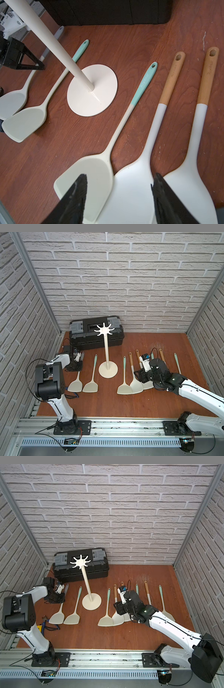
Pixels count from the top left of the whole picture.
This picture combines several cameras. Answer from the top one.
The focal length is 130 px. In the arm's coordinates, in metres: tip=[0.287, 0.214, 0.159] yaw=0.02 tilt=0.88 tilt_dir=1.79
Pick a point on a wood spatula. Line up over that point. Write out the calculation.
Wood spatula: pixel (131, 184)
Spot straight below the gripper: (139, 172)
Gap right in the picture ≈ -0.014 m
Gap up in the picture ≈ -0.018 m
Picture right, in the arm's axes = (cos(yaw), sin(yaw)) = (cos(0.02), sin(0.02)) = (1.000, 0.020)
Picture up, in the arm's axes = (-sin(yaw), cos(yaw)) = (-0.020, 1.000)
Move = gap right × picture right + gap up × picture up = -0.014 × (1.000, 0.020) + (-0.018) × (-0.020, 1.000) = (-0.014, -0.018) m
New position = tip + move = (0.287, 0.214) + (-0.014, -0.018) = (0.273, 0.196) m
Length of the move = √((-0.014)² + (-0.018)²) = 0.023 m
Lined up already (within 0.02 m)? 0.023 ≥ 0.02, so no
